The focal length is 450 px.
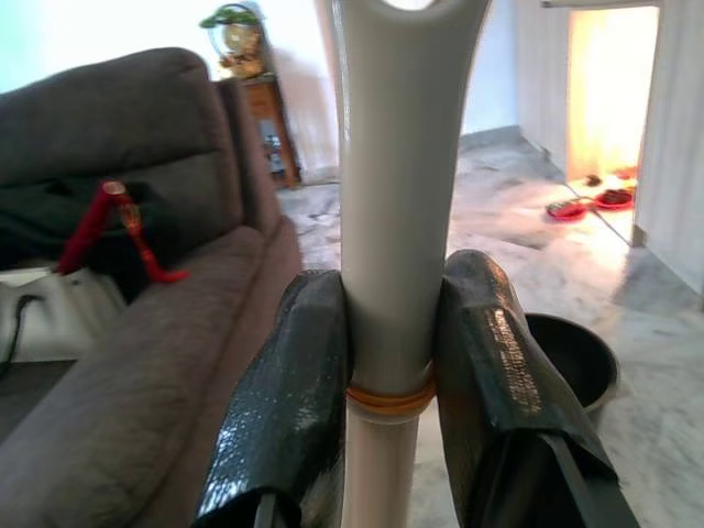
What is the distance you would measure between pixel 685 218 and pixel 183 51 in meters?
1.36

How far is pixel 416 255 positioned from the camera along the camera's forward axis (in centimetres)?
8.0

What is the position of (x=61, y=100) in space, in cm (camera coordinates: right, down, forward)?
(-59.3, -32.9, 88.7)

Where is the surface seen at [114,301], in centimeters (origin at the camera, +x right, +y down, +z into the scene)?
(-50.0, 7.6, 91.6)

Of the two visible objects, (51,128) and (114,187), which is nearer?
(114,187)

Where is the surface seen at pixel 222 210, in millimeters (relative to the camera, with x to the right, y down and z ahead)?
(-291, -118, 965)

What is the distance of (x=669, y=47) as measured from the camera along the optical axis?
1230 millimetres

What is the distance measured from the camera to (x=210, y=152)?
0.94 metres

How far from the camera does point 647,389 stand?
41.44 inches

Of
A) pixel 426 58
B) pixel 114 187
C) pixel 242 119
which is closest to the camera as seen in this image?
pixel 426 58

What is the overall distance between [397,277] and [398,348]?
0.01 m

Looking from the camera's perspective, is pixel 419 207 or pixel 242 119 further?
pixel 242 119

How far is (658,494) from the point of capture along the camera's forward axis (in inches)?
33.64

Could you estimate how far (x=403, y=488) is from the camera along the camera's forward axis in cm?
13.2

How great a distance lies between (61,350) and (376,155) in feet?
3.32

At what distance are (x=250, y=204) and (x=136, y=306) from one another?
0.35 metres

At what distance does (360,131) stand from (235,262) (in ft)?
2.87

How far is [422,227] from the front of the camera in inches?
3.10

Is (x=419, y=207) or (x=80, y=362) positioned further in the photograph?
(x=80, y=362)

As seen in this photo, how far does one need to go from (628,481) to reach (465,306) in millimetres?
1041

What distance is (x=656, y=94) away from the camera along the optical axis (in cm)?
131.7

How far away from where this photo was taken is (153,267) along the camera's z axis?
0.82 metres

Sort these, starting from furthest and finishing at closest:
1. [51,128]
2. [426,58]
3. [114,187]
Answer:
[51,128] → [114,187] → [426,58]
